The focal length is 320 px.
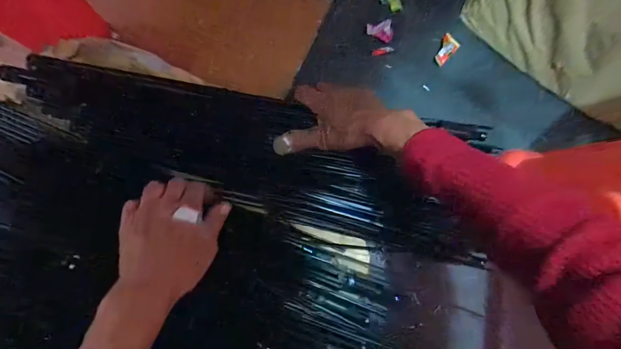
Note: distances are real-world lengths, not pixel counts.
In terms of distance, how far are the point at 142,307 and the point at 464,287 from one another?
39.8 centimetres

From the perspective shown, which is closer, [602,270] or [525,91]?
[602,270]

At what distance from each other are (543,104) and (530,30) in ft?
0.39

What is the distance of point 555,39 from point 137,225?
21.57 inches

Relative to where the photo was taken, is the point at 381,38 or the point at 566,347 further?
the point at 381,38

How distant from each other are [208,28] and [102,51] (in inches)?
6.51

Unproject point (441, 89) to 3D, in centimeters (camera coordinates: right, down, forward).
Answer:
(19.9, -12.9, 49.0)

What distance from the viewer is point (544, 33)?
42.6 cm

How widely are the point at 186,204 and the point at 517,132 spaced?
0.46 meters

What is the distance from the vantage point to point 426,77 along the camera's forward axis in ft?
1.63

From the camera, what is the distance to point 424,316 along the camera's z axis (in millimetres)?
480

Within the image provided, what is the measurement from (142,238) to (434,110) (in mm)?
415

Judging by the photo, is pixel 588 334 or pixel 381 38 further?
pixel 381 38

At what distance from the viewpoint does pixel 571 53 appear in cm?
42.9

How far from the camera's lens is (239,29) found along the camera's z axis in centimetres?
52.8

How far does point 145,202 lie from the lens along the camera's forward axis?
0.33 meters

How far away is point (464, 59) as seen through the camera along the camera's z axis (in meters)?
0.51

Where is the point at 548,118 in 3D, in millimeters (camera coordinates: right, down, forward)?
(360, -85, 490)

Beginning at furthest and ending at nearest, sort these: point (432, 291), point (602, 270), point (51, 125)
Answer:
1. point (432, 291)
2. point (51, 125)
3. point (602, 270)

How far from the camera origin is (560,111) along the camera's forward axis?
0.50 m

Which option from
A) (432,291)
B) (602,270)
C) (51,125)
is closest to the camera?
(602,270)

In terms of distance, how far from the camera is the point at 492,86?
1.627ft

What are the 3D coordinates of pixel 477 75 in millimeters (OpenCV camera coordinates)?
(259, -153, 502)
